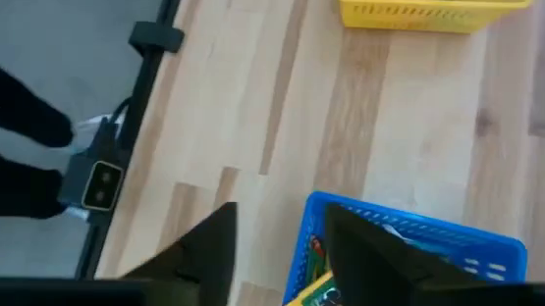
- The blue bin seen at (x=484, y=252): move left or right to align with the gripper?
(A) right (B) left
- B
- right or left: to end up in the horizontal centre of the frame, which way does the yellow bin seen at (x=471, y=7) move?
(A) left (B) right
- A
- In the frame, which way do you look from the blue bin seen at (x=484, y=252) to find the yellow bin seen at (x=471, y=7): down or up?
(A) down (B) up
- B
